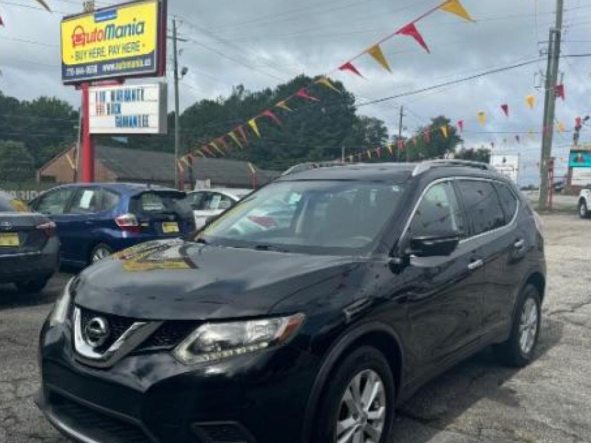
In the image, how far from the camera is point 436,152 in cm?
7431

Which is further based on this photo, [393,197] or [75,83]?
[75,83]

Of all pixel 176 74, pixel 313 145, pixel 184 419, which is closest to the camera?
pixel 184 419

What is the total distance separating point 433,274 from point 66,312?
2.14 meters

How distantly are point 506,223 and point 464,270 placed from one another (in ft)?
3.74

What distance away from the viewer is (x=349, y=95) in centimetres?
6937

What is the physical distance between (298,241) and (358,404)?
110 centimetres

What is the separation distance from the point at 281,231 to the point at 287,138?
72.5 m

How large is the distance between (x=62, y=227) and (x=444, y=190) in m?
7.12

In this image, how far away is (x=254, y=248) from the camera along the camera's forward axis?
3732 mm

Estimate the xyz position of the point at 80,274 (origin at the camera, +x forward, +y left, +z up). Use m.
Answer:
(3.55, 1.24, -0.31)

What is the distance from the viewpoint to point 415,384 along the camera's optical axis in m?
3.70

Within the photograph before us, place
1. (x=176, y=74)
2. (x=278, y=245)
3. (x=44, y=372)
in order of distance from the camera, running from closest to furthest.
(x=44, y=372) < (x=278, y=245) < (x=176, y=74)

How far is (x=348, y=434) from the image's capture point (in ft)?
10.0

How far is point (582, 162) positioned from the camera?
43.7 metres

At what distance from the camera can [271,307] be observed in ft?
9.12

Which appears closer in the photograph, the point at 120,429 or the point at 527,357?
the point at 120,429

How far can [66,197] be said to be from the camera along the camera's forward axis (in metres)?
10.0

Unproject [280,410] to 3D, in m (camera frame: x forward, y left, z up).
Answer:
(2.70, 0.07, -0.83)

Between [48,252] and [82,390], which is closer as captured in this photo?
[82,390]

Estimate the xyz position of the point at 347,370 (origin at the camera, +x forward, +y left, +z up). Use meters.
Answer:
(2.99, -0.25, -0.73)

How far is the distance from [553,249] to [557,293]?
19.4 ft

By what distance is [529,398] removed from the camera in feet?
15.1
